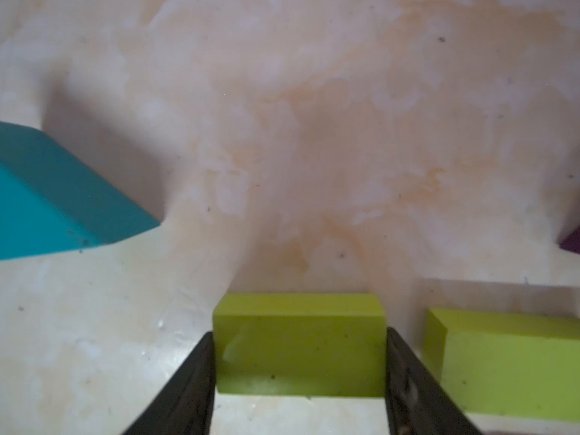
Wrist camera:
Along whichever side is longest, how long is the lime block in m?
0.059 metres
